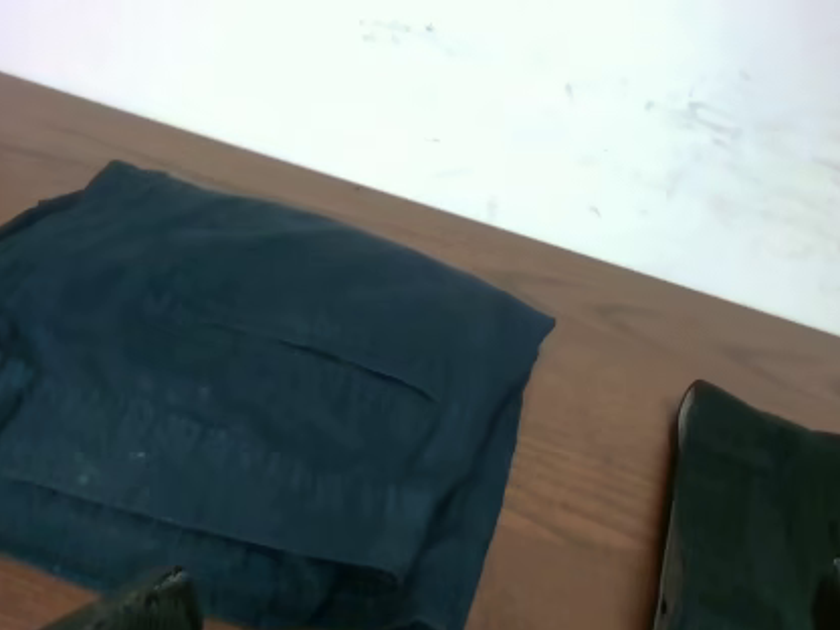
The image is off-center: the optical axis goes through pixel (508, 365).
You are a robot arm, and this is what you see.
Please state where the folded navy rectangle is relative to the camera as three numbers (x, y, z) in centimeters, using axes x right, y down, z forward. [-12.2, 2.4, 26.0]
